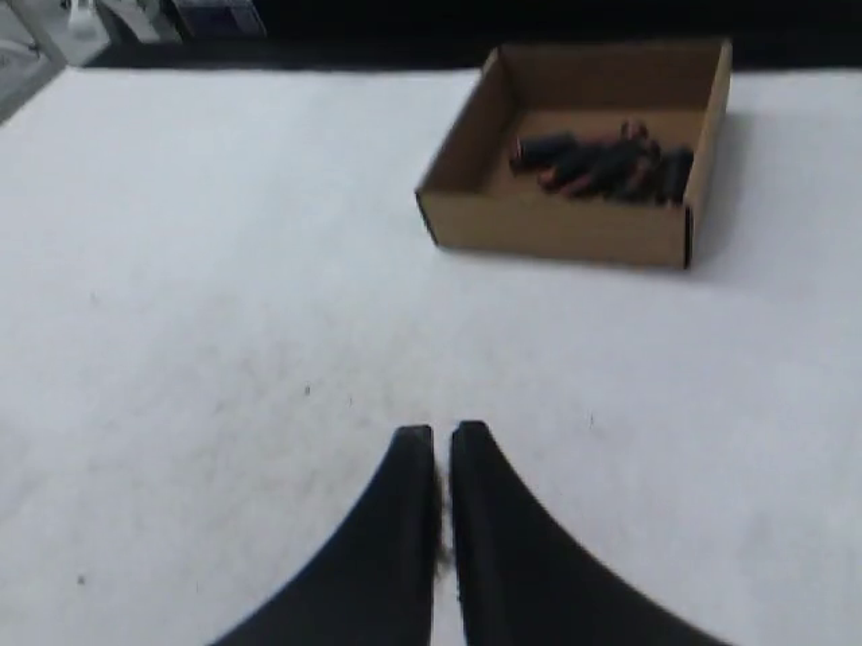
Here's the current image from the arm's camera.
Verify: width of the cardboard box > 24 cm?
No.
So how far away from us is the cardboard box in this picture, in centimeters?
I'd say 36.3 cm.
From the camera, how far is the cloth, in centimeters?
The cloth sits about 45.9 cm away.
